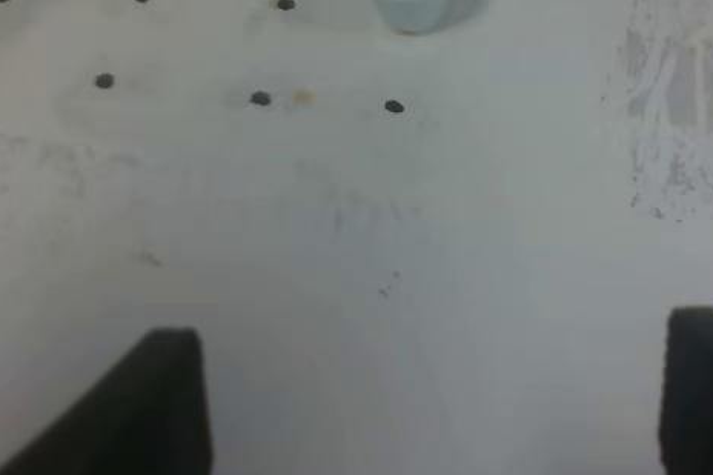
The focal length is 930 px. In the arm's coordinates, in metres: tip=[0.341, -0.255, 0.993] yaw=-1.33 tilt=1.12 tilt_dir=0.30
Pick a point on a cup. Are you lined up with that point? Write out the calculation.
Cup: pixel (412, 14)
Spot straight below the gripper: below the picture
Error right in the picture ≈ -0.010 m
Error up in the picture ≈ 0.321 m
Picture right, in the arm's axes = (cos(yaw), sin(yaw)) = (cos(-1.33), sin(-1.33)) = (0.238, -0.971)
Picture up, in the arm's axes = (-sin(yaw), cos(yaw)) = (0.971, 0.238)
Move = error right × picture right + error up × picture up = -0.010 × (0.238, -0.971) + 0.321 × (0.971, 0.238) = (0.309, 0.086) m
Target = tip + move = (0.341, -0.255) + (0.309, 0.086) = (0.650, -0.169) m
Length of the move = √(0.309² + 0.086²) = 0.321 m
Lined up (within 0.02 m)? 0.321 ≥ 0.02, so no
